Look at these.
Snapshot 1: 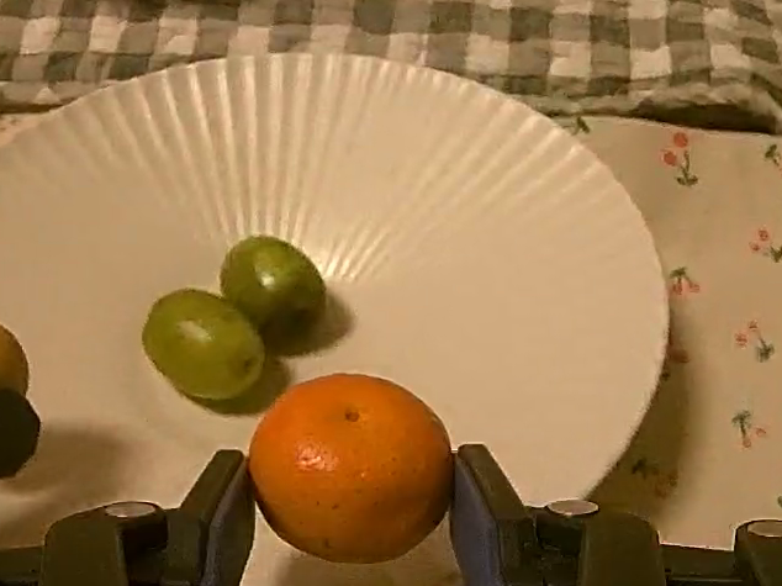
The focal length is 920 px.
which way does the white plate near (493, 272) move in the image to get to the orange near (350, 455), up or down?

Down

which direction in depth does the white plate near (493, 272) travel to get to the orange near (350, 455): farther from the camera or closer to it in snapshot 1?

Closer

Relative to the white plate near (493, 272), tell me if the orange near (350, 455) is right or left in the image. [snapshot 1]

Left

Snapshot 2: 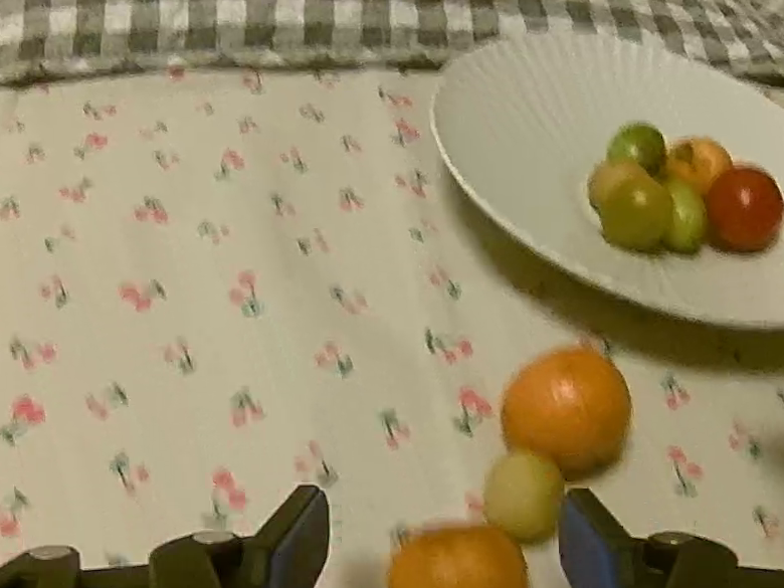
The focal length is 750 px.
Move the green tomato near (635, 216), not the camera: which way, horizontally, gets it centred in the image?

Left

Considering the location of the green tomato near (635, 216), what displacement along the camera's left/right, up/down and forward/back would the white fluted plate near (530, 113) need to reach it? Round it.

4cm right, 6cm down, 5cm back

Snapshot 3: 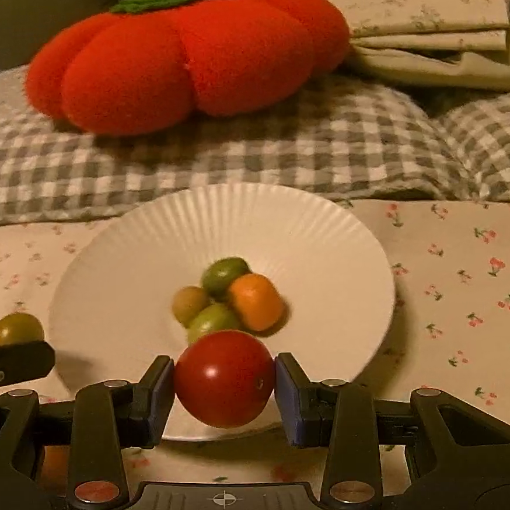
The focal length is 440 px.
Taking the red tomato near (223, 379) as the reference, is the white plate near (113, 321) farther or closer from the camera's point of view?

Farther

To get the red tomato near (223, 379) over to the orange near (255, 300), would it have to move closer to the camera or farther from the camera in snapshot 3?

Farther

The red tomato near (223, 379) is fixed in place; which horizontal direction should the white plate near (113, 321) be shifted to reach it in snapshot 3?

Right

